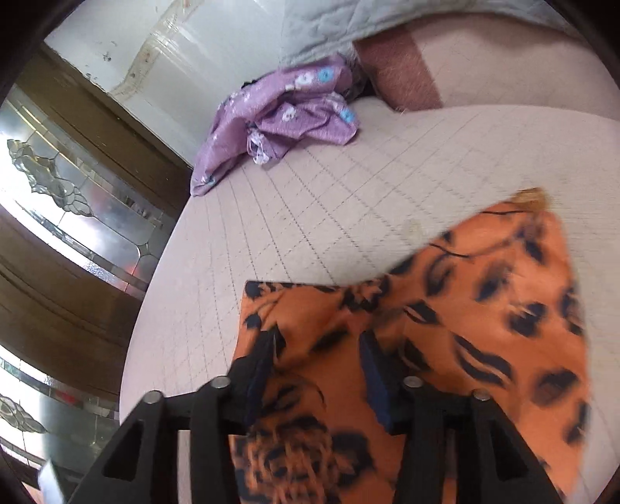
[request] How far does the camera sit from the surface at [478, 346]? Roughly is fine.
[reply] 9 centimeters
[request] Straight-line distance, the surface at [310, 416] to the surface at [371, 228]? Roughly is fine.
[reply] 16 centimeters
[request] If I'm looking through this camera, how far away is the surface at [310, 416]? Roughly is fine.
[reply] 12 centimeters
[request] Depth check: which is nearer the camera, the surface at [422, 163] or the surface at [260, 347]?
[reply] The surface at [260, 347]
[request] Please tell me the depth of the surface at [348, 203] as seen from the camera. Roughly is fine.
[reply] 24 centimeters
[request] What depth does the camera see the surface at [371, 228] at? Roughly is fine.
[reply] 21 centimeters
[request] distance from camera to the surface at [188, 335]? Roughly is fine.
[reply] 28 centimeters
